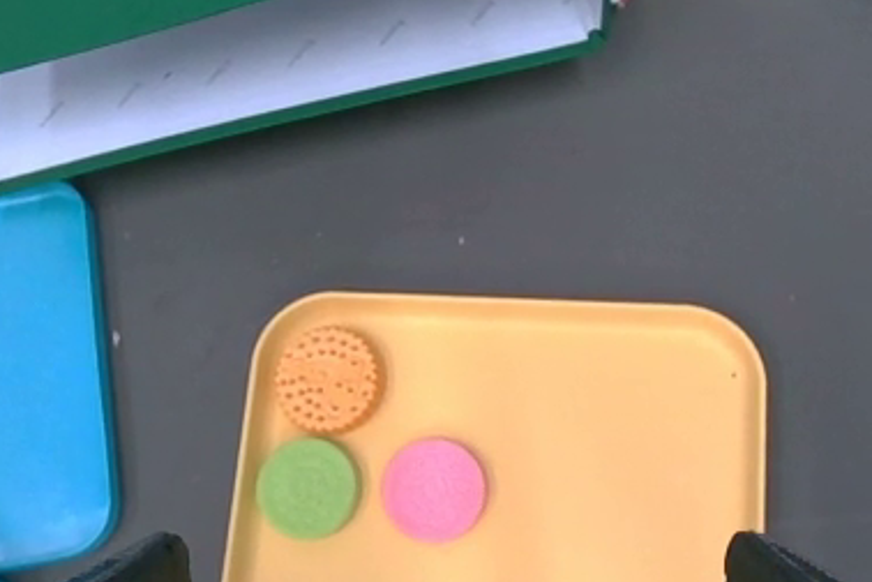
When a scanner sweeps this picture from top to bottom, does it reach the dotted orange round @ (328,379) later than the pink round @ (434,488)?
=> no
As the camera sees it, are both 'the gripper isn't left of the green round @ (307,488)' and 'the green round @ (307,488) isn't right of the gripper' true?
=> yes
